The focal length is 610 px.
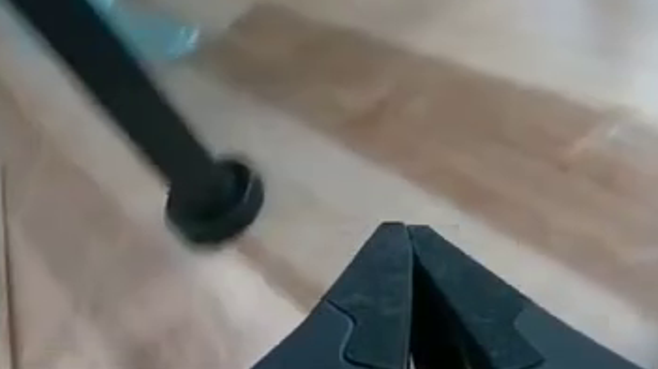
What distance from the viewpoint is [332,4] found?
0.244 metres

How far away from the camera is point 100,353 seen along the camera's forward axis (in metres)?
0.173

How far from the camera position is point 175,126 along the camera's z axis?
0.160 meters

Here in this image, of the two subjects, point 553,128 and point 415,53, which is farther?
point 415,53

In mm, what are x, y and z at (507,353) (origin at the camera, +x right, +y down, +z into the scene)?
(18, 17, 62)

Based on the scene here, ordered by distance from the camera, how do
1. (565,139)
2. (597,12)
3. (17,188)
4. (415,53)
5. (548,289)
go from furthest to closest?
(17,188) → (415,53) → (597,12) → (565,139) → (548,289)

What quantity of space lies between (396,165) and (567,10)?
0.250 feet

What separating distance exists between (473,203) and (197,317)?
80mm

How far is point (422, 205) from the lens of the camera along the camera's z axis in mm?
161

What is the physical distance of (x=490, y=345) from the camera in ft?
0.209

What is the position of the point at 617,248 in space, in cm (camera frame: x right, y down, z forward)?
(6.3, 1.4, 13.2)

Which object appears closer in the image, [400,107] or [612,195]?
[612,195]

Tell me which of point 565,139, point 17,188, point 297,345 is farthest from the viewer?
point 17,188

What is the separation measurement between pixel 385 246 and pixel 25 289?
0.509 feet

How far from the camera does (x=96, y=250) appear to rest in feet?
0.665

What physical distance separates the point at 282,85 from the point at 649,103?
0.123 metres

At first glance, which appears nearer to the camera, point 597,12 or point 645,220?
point 645,220

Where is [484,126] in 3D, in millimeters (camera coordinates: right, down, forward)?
(44, -16, 169)

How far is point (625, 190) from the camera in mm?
140

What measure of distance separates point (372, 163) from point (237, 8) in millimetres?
134

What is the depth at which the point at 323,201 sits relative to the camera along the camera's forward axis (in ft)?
0.579

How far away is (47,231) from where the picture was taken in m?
0.221

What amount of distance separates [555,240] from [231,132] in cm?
12.0
